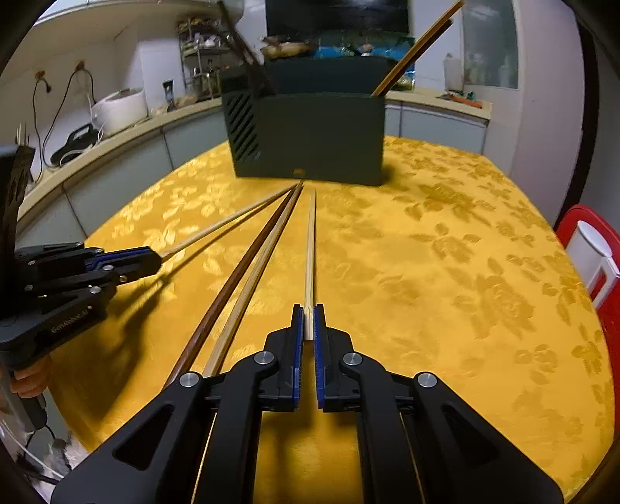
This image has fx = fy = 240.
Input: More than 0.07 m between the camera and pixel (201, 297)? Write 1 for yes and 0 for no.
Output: 1
